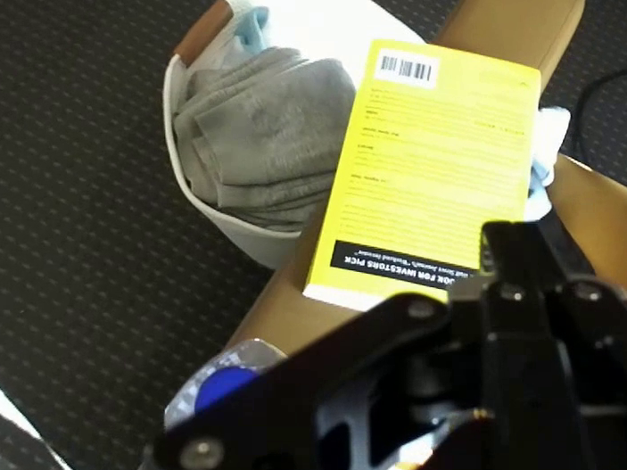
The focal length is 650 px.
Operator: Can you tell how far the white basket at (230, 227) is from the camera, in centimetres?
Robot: The depth is 90.6 centimetres.
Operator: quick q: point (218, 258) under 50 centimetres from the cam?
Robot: no
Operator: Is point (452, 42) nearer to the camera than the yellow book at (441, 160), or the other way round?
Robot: I'd say the yellow book at (441, 160).
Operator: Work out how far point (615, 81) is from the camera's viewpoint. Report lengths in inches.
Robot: Roughly 53.3 inches from the viewpoint.
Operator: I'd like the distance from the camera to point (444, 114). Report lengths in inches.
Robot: Point (444, 114) sits about 18.8 inches away.
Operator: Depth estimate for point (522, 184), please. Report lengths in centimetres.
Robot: 45.8 centimetres, roughly.
